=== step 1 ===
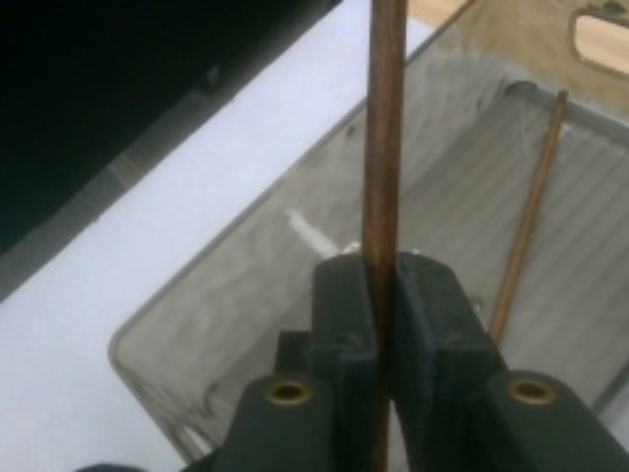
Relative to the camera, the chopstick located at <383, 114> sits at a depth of 84 millimeters.
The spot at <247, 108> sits 399 millimeters from the camera.
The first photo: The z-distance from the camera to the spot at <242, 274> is 265 millimeters.
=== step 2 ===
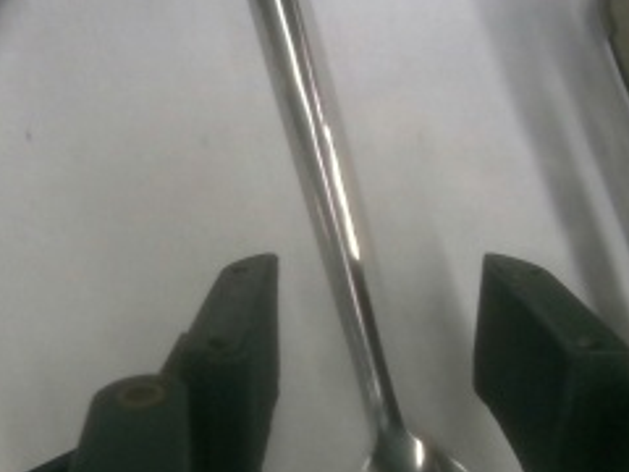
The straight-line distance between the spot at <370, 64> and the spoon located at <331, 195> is 31 millimeters.
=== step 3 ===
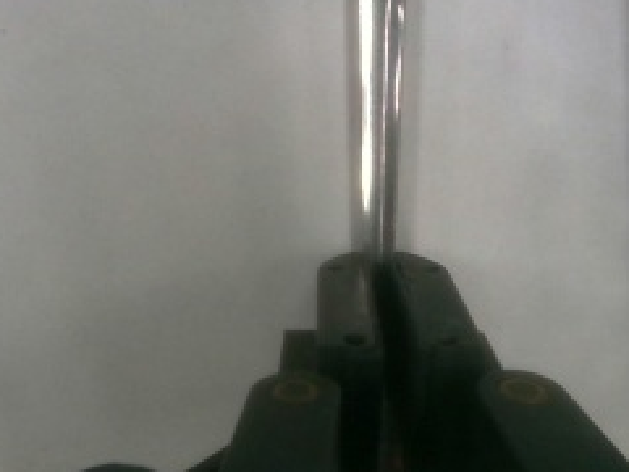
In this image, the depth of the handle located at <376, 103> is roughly 102 millimeters.
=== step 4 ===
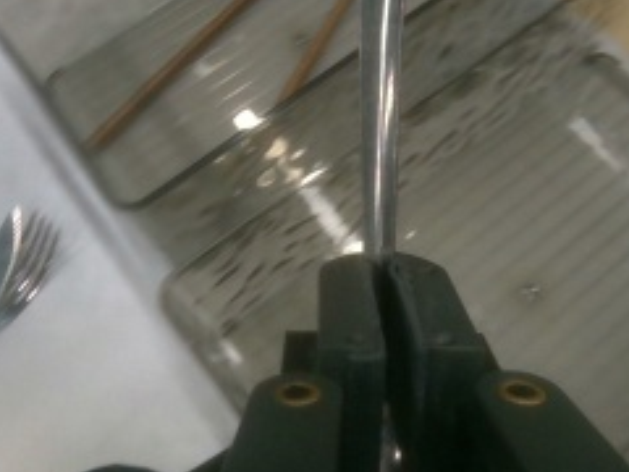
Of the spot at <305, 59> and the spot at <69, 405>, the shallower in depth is the spot at <69, 405>.
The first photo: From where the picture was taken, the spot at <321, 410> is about 63 millimeters away.
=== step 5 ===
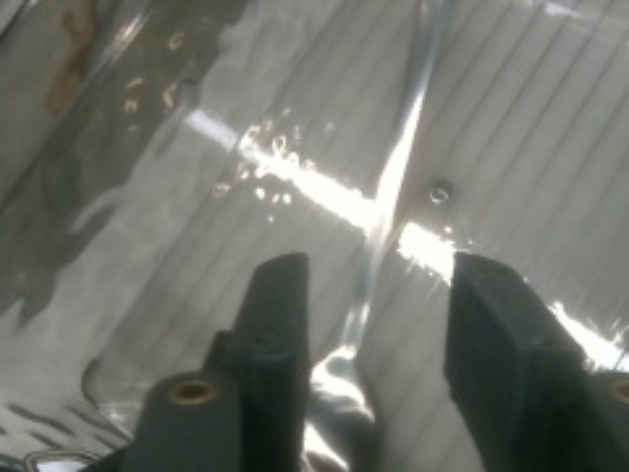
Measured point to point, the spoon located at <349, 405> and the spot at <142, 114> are 110 millimeters apart.
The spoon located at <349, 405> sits 184 millimeters from the camera.
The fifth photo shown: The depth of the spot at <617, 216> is 183 millimeters.
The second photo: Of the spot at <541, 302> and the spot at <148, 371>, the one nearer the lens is the spot at <541, 302>.
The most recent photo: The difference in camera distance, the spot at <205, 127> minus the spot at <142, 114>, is 29 millimeters.
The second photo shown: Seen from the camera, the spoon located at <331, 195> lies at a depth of 127 millimeters.
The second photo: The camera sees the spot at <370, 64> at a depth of 128 millimeters.
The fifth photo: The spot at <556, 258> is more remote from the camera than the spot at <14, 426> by 31 millimeters.
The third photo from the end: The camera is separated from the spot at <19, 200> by 106 millimeters.
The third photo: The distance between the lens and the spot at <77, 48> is 101 millimeters.
